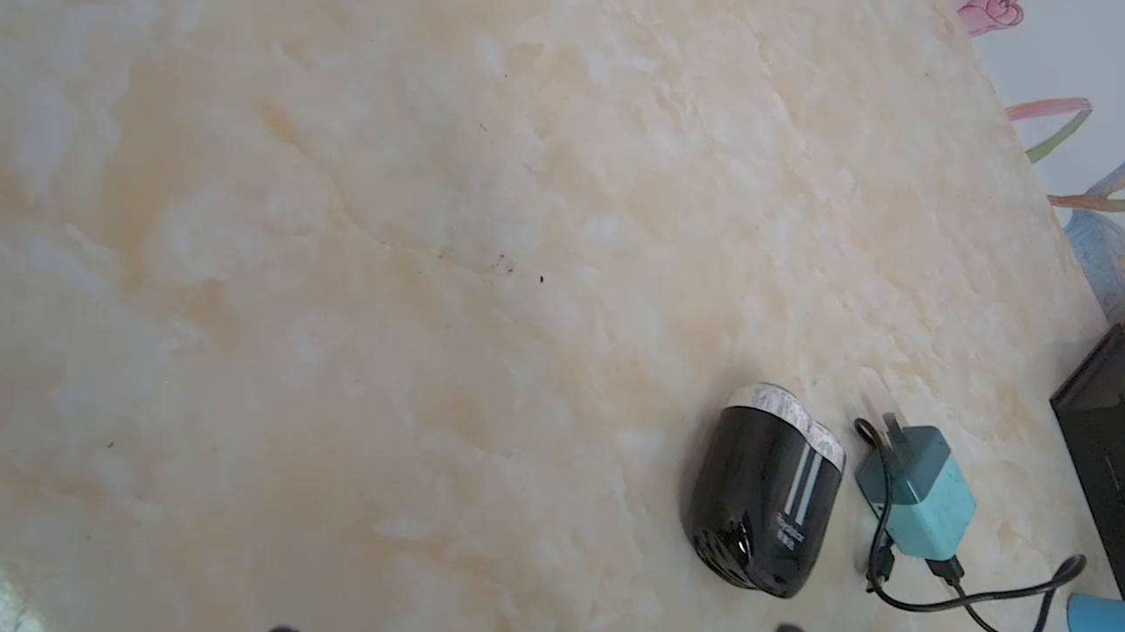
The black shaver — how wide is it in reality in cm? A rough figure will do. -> 5 centimetres
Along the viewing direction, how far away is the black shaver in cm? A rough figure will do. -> 22 centimetres
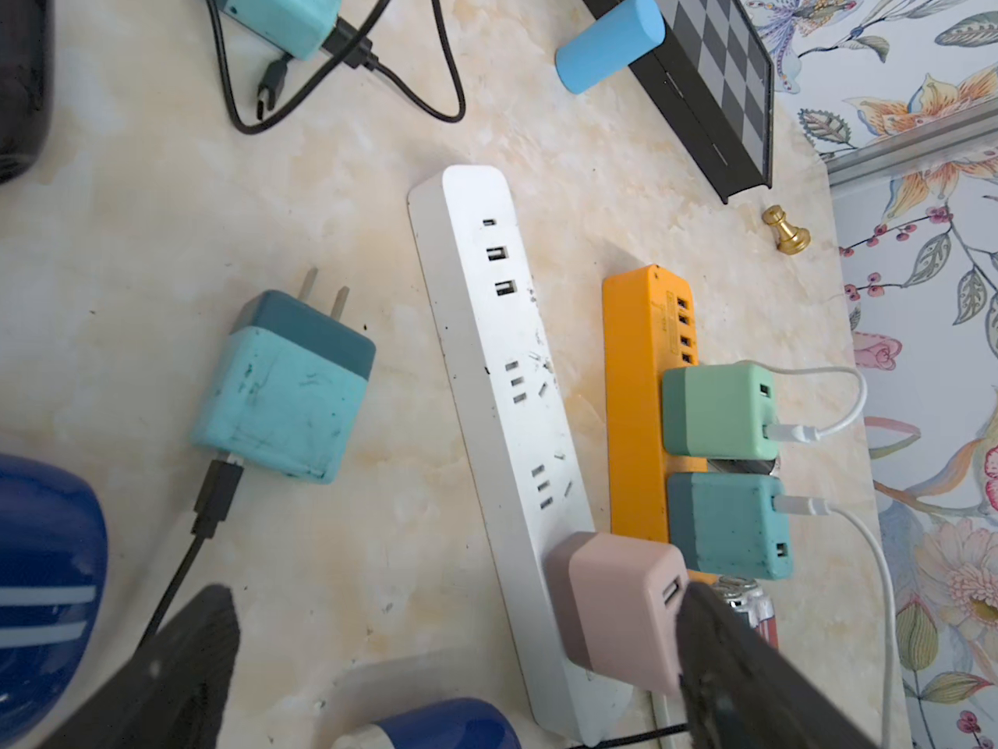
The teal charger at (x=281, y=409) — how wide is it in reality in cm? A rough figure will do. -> 4 centimetres
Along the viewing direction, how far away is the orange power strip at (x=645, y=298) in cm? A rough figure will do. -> 29 centimetres
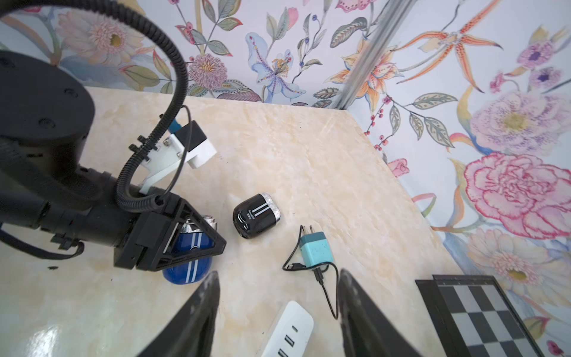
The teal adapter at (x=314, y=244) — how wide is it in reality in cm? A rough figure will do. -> 4 centimetres
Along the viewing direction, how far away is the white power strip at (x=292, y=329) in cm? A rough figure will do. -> 24 centimetres
